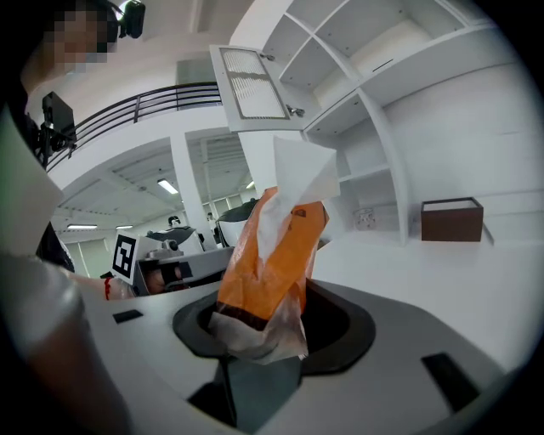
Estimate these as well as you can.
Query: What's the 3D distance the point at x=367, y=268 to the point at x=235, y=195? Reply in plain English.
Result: About 4088 mm apart.
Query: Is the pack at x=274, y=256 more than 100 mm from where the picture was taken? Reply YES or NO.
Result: NO
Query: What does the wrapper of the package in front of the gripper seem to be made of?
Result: It seems to be made of thin, flexible plastic.
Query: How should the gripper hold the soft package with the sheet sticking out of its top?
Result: Gently, without crushing it
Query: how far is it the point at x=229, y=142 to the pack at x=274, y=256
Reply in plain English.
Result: About 2912 mm.
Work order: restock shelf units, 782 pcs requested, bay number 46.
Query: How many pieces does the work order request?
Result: 782 pcs
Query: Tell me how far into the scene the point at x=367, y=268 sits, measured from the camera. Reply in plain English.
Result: 288 mm or so.
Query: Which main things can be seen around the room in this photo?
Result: Soft package, shelves, brown box, railing, ceiling lights
